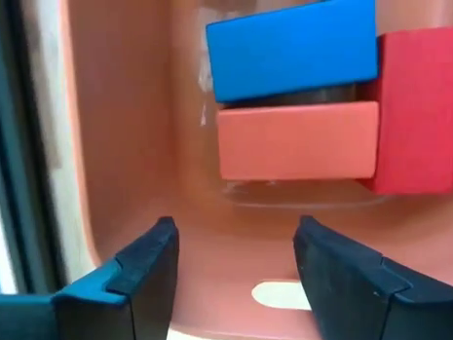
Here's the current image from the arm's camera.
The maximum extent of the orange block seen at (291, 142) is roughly 2.2 inches.
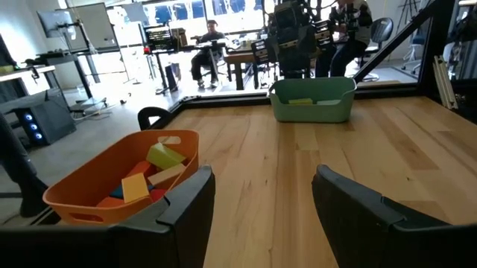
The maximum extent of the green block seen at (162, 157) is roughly 2.0 inches.
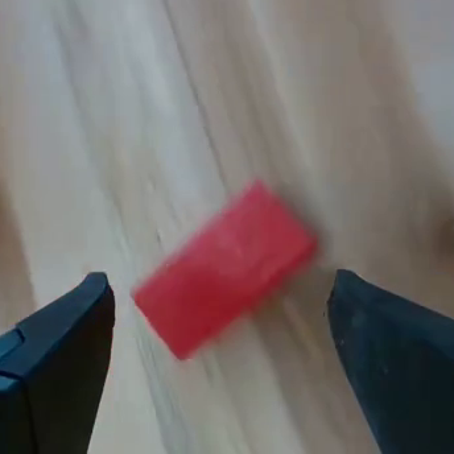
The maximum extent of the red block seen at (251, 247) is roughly 2.4 inches.
